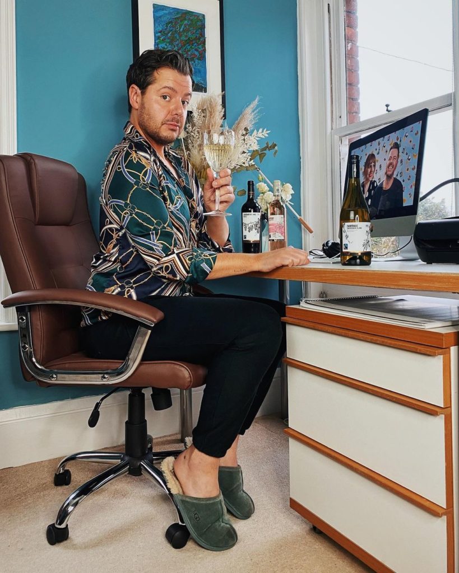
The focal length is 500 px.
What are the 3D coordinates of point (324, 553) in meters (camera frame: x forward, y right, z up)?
(1.30, 0.25, -0.70)

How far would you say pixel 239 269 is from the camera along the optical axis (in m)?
1.40

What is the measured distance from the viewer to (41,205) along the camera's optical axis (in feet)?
5.14

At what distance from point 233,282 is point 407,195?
3.43 feet

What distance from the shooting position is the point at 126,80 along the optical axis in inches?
71.2

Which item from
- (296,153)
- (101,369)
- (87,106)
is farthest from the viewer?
(296,153)

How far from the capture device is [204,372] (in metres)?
1.36

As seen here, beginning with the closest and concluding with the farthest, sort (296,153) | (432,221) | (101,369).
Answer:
(432,221), (101,369), (296,153)

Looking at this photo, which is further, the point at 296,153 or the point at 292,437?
the point at 296,153

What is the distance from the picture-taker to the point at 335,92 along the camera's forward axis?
252 centimetres

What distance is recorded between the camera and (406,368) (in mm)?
1041

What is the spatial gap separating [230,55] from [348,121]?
66cm

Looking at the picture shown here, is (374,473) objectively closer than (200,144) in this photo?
Yes

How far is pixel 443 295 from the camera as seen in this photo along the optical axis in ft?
6.14

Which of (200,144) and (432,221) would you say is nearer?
(432,221)

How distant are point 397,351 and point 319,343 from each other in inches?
10.1

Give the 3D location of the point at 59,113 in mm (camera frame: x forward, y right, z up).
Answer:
(1950, -670, 682)

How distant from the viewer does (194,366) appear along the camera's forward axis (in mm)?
1343

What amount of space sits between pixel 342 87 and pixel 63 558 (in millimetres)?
2319

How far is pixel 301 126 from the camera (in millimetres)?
2514

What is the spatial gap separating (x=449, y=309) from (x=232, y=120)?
150 cm

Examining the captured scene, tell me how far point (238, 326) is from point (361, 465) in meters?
0.46

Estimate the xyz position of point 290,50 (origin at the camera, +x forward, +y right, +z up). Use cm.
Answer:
(249, 31, 118)
